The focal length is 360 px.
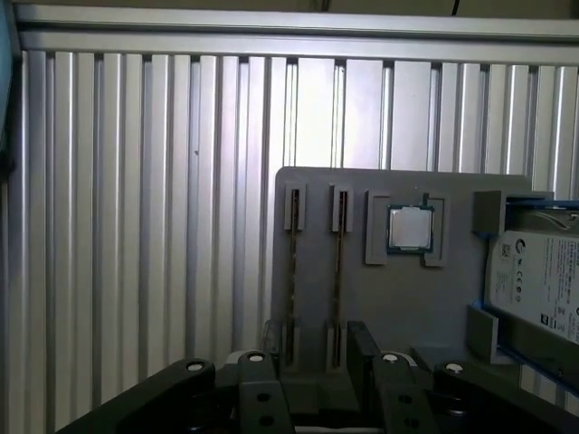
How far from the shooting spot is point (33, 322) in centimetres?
30.1

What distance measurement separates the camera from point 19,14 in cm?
28.5

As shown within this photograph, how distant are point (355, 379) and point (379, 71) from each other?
246mm

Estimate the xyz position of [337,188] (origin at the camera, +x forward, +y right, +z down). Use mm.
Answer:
(267, 36, -24)

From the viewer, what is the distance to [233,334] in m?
0.30

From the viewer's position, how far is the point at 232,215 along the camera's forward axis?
0.30 m

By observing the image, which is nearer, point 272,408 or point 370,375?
point 272,408

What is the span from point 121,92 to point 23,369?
0.25 metres

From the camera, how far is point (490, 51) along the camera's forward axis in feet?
0.94

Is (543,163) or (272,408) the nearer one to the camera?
(272,408)

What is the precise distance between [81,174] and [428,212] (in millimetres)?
282

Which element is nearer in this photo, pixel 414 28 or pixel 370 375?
pixel 370 375

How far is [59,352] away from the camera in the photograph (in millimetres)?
302

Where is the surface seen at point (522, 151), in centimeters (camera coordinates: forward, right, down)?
(29.1, 19.1, -5.7)

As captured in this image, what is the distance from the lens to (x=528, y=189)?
287 mm

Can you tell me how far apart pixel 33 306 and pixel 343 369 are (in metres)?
0.27

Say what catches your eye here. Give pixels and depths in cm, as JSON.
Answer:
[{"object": "ram", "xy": [336, 281], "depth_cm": 28.8}, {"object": "grey plastic holder block", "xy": [398, 308], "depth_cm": 29.0}, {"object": "silver hard drive", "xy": [538, 281], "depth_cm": 22.4}, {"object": "ribbed aluminium table", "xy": [137, 227], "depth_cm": 29.7}, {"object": "small square silver processor chip", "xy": [409, 229], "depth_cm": 27.5}]

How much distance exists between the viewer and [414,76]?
0.29 meters
